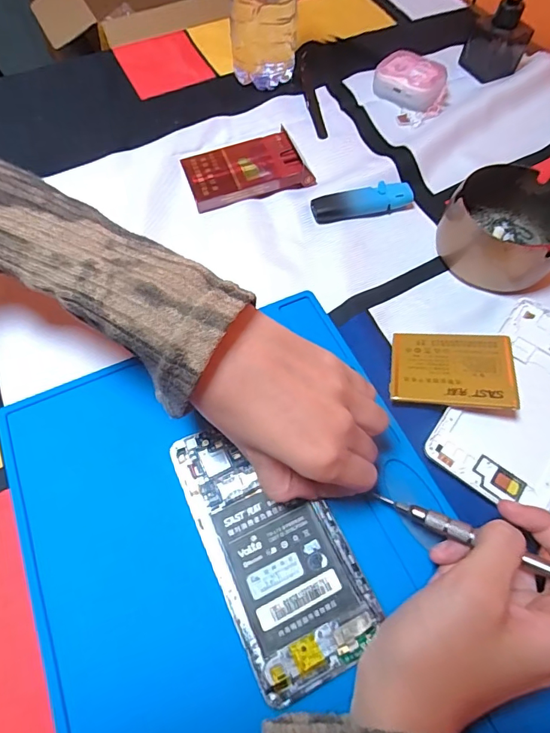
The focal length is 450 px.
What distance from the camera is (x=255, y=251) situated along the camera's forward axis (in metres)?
0.36

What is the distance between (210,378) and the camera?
0.664ft

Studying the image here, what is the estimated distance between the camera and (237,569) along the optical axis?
0.25 m

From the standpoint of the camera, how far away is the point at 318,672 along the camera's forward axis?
233 mm

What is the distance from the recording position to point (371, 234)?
0.37 metres

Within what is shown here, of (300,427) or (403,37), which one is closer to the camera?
(300,427)

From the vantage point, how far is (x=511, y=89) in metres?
0.45

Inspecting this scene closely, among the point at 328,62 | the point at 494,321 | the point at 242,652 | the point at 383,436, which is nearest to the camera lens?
the point at 242,652

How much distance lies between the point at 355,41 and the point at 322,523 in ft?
1.71

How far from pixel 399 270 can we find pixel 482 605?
0.774 ft

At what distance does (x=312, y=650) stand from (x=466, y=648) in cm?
8.0

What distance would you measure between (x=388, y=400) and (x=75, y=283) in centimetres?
19.9

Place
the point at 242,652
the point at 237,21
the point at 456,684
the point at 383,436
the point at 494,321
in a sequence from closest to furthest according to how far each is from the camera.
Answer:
the point at 456,684, the point at 242,652, the point at 383,436, the point at 494,321, the point at 237,21

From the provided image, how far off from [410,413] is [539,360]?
9.5 centimetres

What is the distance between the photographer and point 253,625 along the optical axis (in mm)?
240

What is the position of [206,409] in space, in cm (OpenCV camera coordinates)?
(-3.2, 2.0, 21.1)

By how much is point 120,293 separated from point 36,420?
142mm

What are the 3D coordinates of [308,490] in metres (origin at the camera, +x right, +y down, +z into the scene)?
(0.018, 0.067, 0.251)

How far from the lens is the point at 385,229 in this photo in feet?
1.22

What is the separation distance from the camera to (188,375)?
7.71 inches

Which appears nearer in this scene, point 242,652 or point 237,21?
point 242,652

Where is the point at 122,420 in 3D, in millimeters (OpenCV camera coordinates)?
(-97, 34, 289)

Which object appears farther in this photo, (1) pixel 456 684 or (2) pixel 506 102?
(2) pixel 506 102
